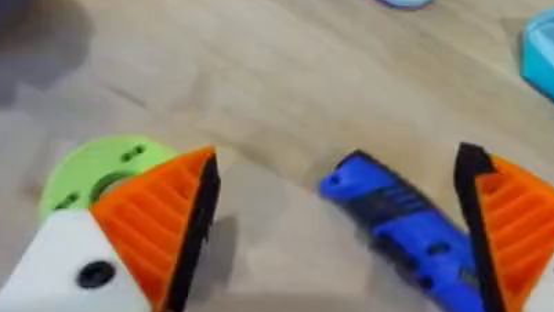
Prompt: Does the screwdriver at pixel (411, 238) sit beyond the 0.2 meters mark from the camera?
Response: Yep

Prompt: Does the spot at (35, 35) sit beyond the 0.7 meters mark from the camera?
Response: Nope

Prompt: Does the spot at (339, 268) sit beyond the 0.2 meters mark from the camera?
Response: Yep

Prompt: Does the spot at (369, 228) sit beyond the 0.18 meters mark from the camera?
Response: Yep

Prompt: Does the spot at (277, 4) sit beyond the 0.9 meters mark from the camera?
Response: Nope

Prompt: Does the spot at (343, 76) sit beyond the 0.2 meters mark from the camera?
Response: Yep

